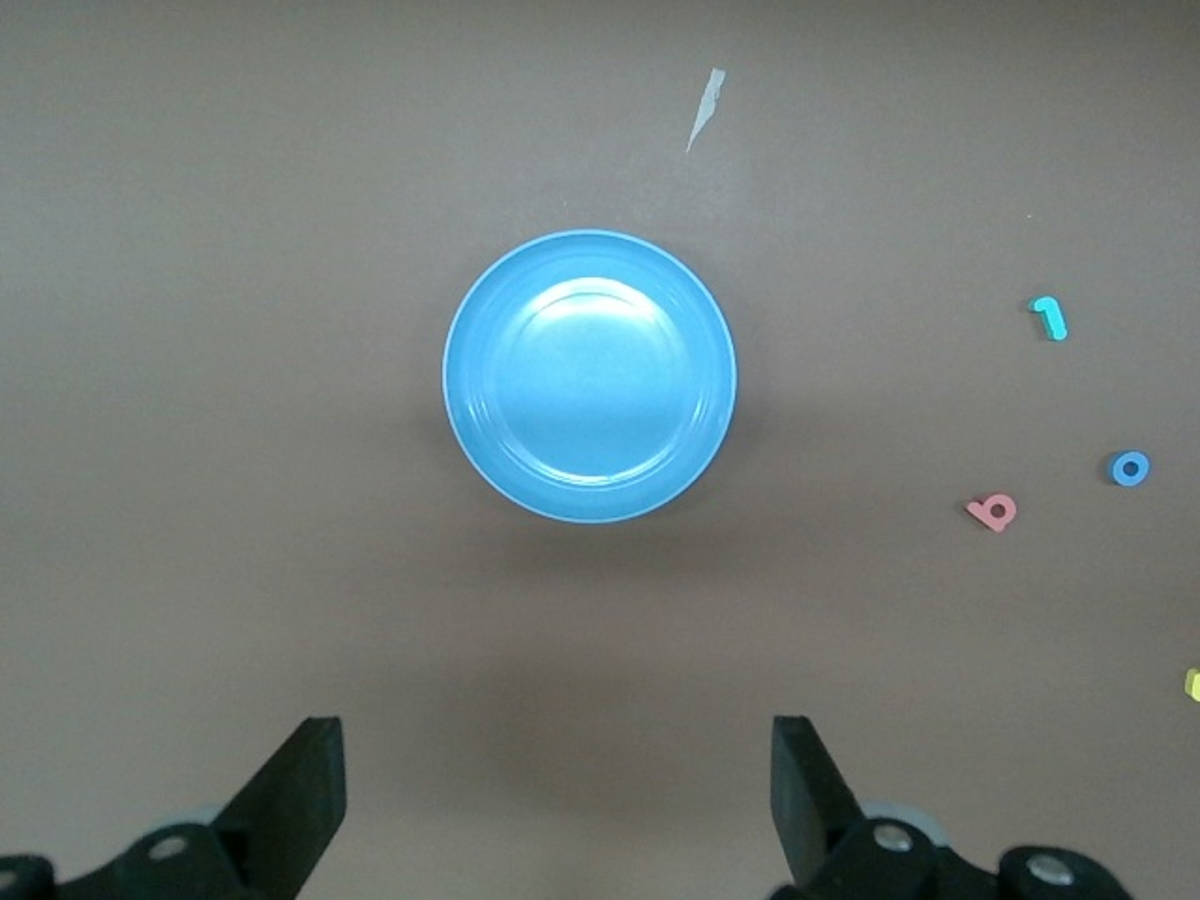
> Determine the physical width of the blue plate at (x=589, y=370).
Looks like 7.8 inches.
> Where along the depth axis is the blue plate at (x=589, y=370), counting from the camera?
Close to 20.0 inches.
